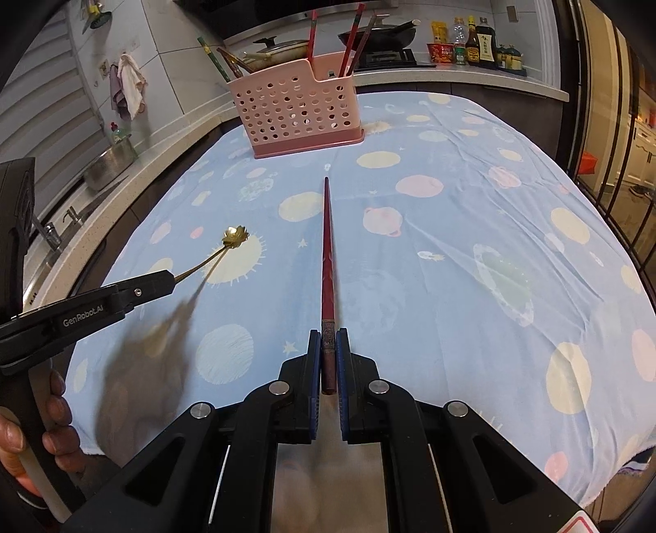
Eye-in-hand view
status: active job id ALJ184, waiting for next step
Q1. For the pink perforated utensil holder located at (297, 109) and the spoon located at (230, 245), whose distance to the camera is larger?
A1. The farther one is the pink perforated utensil holder.

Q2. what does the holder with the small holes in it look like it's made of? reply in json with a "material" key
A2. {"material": "plastic"}

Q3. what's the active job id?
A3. the active job id is ALJ184.

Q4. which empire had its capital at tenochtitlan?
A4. the aztec empire

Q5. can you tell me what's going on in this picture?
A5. two black grippers hold a chopstick and a small spoon over a cloth-covered table in a kitchen, with a utensil holder at the far end.

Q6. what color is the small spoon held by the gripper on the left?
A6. gold

